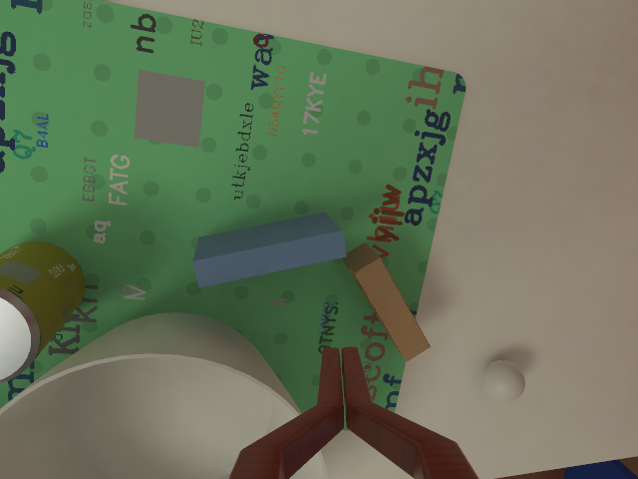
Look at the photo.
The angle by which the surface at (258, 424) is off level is 0 deg.
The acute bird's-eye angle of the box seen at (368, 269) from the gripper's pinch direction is 62 deg.
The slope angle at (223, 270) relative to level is 0 deg.
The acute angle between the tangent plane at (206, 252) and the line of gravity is 0 deg.
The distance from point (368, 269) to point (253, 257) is 10 centimetres.
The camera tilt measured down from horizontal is 72 deg.
